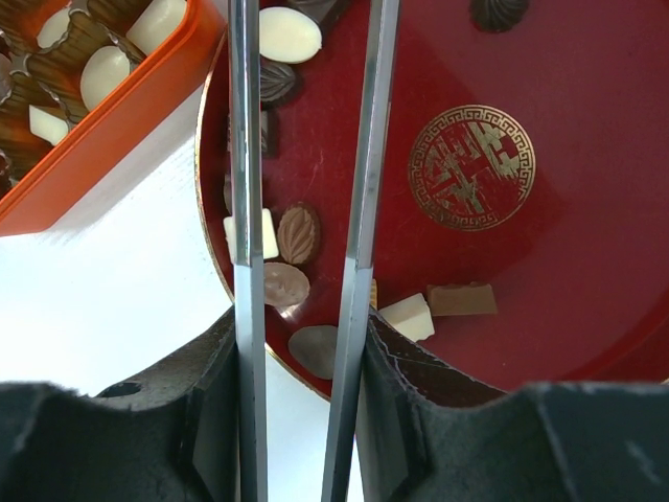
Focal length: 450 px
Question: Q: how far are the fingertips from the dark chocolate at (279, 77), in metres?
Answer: ~0.145 metres

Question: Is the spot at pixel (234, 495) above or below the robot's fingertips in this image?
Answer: Below

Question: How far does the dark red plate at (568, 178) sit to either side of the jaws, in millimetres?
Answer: Right by 147 millimetres

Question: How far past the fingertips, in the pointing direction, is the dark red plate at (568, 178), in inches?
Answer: ~4.3 inches

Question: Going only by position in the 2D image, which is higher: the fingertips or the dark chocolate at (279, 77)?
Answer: The dark chocolate at (279, 77)

